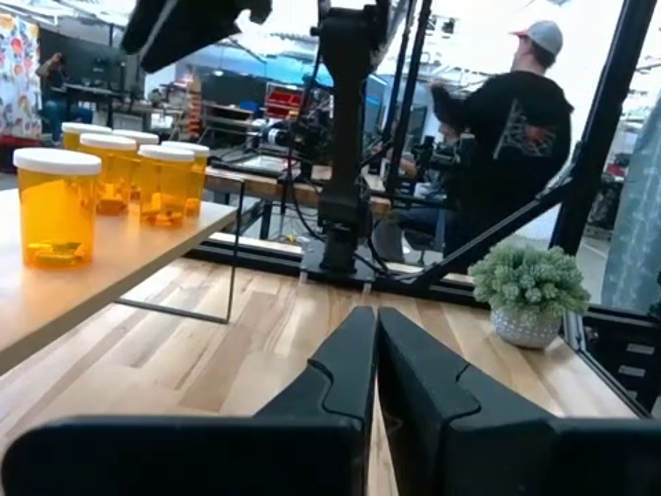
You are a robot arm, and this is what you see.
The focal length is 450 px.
Query: Looking at this photo, what's the depth of the spot at pixel column 530, row 276? Roughly is fine.
Result: 59 centimeters
Query: The spot at pixel column 48, row 51 and the spot at pixel column 98, row 87: distance? Roughly is fine.
Result: 53 centimeters
Query: Check if the spot at pixel column 24, row 393 is closer to camera than the spot at pixel column 98, row 87.
Result: yes
